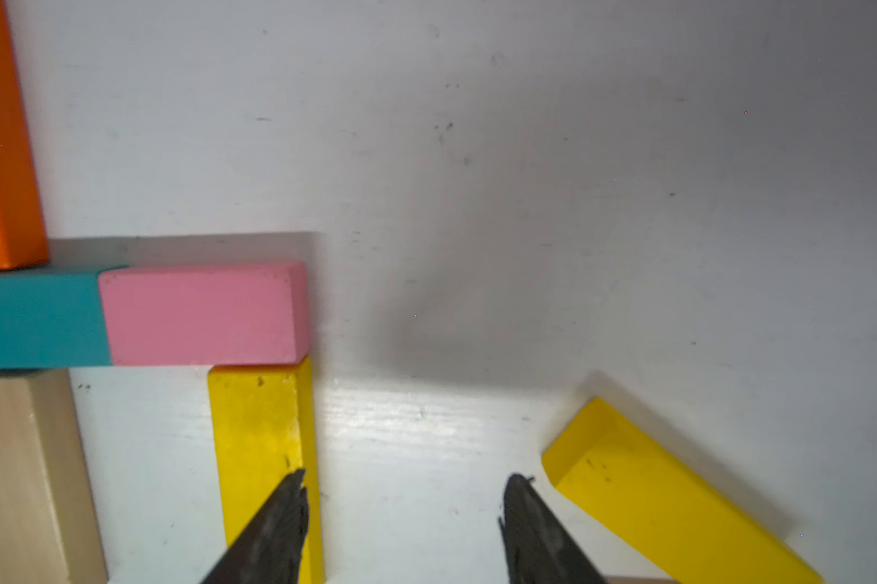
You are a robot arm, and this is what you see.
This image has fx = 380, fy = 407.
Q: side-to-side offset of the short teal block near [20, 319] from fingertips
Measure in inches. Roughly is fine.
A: 5 in left
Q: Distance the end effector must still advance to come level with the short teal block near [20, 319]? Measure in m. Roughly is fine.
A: 0.04 m
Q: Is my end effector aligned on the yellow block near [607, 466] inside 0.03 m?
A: No
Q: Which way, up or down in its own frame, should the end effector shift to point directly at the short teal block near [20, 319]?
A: Up
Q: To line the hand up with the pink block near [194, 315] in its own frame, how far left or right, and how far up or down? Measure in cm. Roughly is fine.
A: 6 cm left / 3 cm up
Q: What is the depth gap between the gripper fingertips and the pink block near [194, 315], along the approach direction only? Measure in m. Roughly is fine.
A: 0.03 m
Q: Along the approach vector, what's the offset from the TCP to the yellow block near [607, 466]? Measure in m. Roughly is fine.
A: 0.02 m
